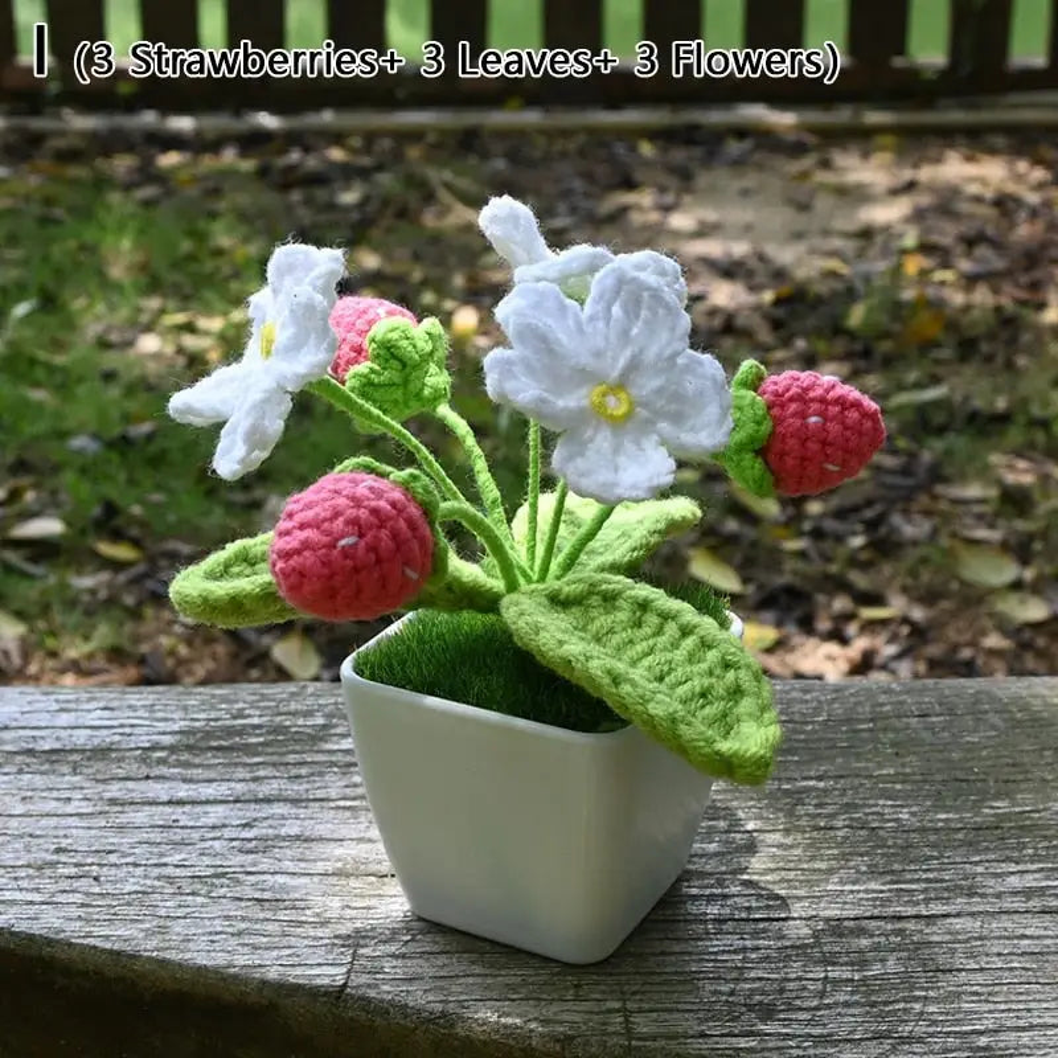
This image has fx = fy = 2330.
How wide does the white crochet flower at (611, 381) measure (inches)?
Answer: My estimate is 2.0 inches.
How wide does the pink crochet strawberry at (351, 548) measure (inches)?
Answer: My estimate is 1.3 inches.
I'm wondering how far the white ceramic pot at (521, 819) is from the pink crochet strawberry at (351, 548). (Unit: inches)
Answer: That's roughly 3.4 inches.
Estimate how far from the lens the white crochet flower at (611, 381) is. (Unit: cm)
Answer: Approximately 46.7 centimetres.
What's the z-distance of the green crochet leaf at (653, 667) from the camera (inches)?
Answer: That's 18.5 inches.
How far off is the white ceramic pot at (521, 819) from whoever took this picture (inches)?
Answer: About 19.7 inches.
